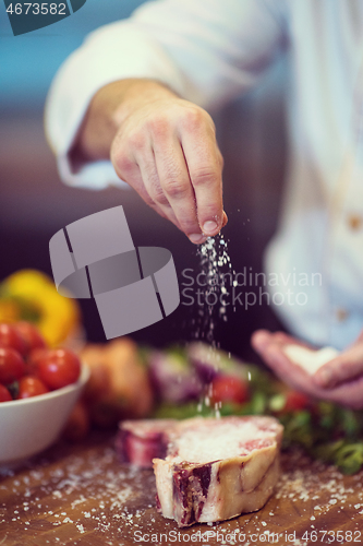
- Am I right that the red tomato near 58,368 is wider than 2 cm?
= Yes.
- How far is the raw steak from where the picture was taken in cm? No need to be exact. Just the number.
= 63
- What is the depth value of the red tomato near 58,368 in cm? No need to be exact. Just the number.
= 72
